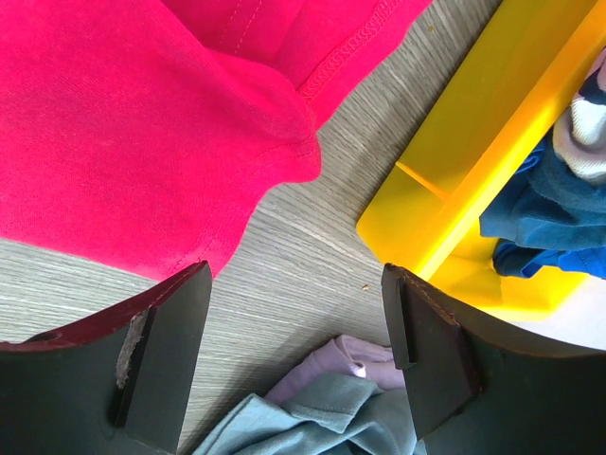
In photo terms, if a rope tied to the pink-red cloth located at [154, 116] is pulled leftwards, does the pink-red cloth located at [154, 116] move away from the centre or toward the centre?
1: away from the centre
2: toward the centre
1
The yellow bin located at [526, 65] would linger in the frame longest under a pan in which direction, left or right?
1: left
2: right
2
